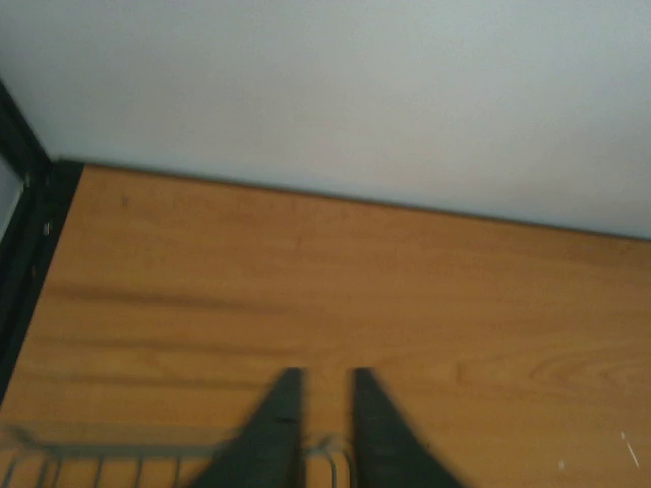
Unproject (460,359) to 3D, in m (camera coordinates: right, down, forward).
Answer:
(0.150, 0.124, 0.431)

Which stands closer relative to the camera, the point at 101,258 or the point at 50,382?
the point at 50,382

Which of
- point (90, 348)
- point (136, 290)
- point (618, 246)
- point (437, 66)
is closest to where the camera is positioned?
point (437, 66)

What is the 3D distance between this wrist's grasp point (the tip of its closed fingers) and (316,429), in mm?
305

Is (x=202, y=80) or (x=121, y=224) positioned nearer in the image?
(x=202, y=80)

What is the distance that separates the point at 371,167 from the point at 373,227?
0.242 ft

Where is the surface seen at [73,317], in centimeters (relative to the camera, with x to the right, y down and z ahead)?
(-22.9, 6.7, 36.3)

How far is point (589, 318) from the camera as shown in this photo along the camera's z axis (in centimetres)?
49.3

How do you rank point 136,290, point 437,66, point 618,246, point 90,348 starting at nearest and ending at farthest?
point 437,66 → point 90,348 → point 136,290 → point 618,246

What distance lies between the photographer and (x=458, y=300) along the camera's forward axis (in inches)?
18.19

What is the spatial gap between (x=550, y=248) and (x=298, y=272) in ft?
1.138

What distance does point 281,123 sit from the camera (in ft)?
1.278

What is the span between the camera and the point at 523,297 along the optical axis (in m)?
0.485

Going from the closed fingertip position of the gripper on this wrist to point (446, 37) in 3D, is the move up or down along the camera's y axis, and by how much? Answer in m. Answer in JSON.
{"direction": "up", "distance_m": 0.195}

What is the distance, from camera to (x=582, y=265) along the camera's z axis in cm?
52.8

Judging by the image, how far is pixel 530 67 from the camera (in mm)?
325

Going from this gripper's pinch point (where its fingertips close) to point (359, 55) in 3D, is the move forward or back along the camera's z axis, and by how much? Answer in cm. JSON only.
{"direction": "forward", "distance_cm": 22.4}

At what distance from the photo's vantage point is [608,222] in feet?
1.795

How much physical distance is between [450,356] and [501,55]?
0.295 meters

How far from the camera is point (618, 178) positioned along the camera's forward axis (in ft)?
1.503

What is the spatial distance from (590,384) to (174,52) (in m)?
0.549

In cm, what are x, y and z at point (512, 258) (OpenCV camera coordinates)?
(24.3, 1.7, 50.7)

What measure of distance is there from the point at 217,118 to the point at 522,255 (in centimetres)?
40.7

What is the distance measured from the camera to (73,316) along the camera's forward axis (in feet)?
1.192

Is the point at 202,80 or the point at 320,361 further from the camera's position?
the point at 320,361

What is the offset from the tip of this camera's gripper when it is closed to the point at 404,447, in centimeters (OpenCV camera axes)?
(1.1, -0.6, -3.8)

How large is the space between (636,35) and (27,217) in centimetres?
56.9
